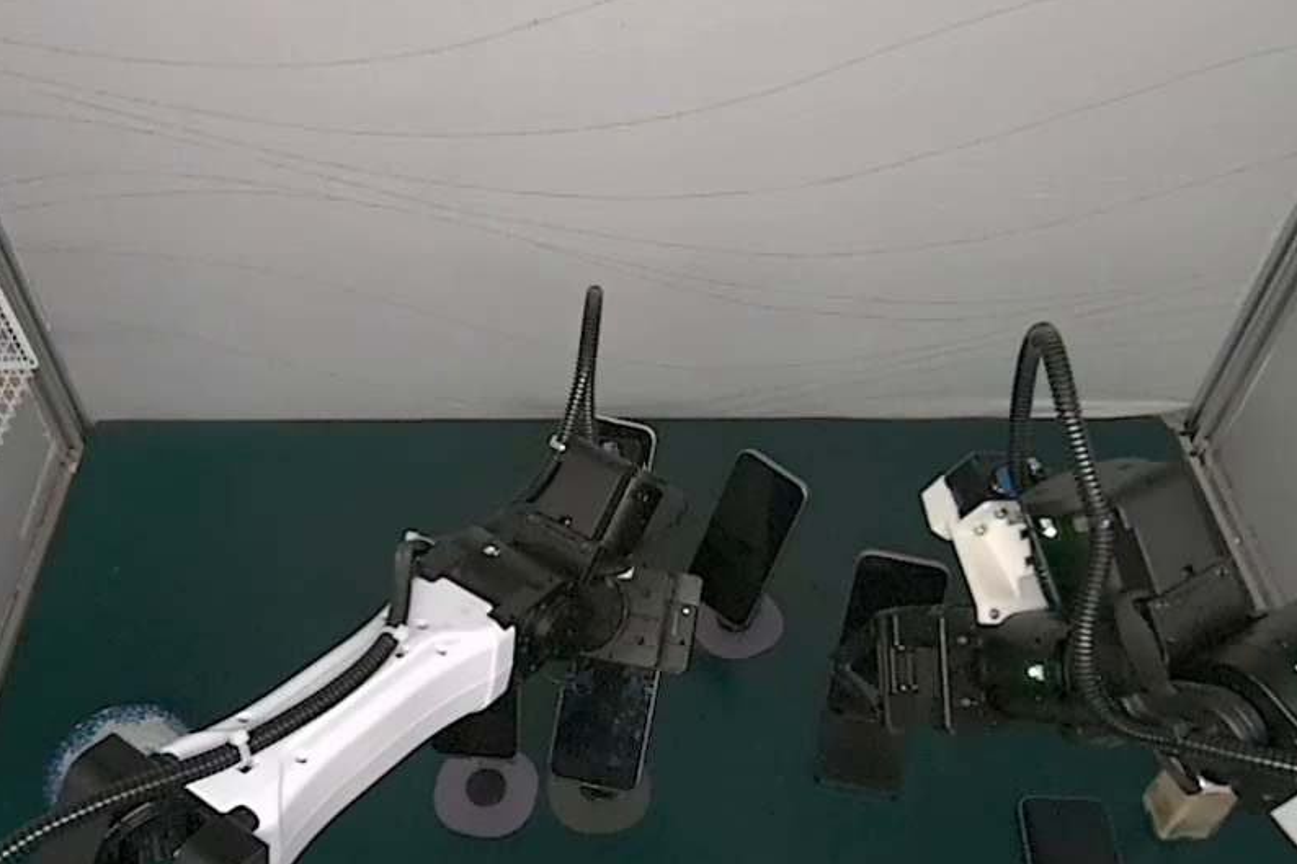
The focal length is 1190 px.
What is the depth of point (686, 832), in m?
0.94
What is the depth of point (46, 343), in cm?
117.0
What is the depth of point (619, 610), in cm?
75.8
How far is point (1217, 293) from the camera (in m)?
1.18
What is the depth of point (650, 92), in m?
0.98
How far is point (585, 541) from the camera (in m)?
0.68
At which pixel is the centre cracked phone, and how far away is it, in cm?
(608, 739), 91.6 cm
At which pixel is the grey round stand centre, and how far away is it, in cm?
(592, 809), 97.0 cm
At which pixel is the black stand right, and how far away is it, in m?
(864, 752), 1.016 m
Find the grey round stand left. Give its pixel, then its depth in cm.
(482, 794), 98.1 cm
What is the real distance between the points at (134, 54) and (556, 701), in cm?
61.3
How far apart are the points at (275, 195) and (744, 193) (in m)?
0.42
